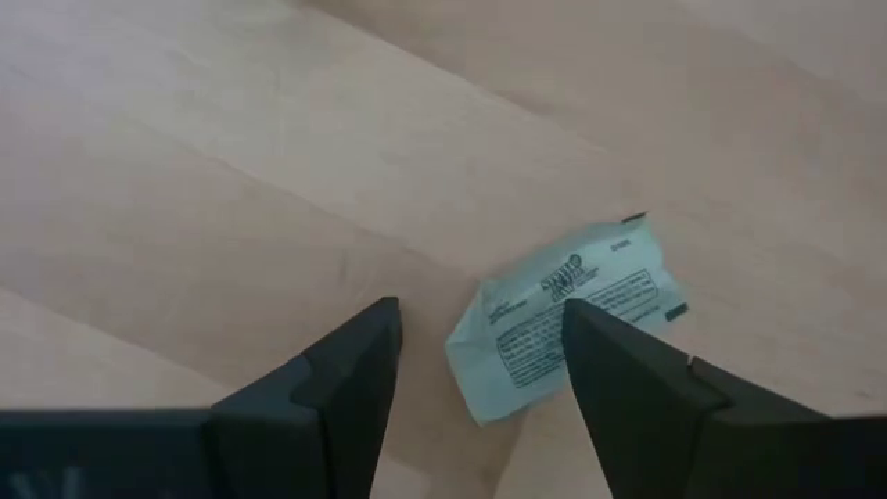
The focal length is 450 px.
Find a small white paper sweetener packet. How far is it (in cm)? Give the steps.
Position in the image: (599, 268)
Edge pixels: (453, 370), (662, 261)
Apparent span = √((662 − 453)² + (370 − 261)²) = 236 px
Actual span ≈ 6.1 cm
Depth = focal length × actual span / apparent span = 450 × 6.1 / 236 = 11.6 cm
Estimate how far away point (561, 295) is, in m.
0.112
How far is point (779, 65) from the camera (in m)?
0.127
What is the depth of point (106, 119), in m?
0.111
